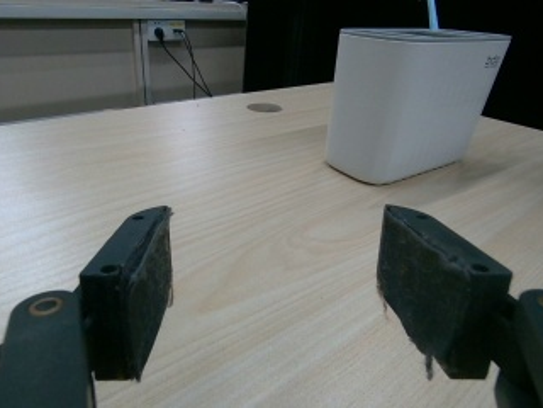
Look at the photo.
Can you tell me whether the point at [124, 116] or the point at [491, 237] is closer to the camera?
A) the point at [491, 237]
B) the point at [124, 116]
A
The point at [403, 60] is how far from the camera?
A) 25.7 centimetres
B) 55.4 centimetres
A
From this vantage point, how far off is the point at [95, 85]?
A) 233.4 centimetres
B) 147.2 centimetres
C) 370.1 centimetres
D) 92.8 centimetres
B
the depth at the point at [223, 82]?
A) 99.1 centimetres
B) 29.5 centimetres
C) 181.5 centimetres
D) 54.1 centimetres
C
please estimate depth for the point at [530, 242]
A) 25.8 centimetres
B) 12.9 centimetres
A
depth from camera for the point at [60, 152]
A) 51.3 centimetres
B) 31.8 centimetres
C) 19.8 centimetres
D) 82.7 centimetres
B
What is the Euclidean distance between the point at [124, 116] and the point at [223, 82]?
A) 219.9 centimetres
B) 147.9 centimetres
B
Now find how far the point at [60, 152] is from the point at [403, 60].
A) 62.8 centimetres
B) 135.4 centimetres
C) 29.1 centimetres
C
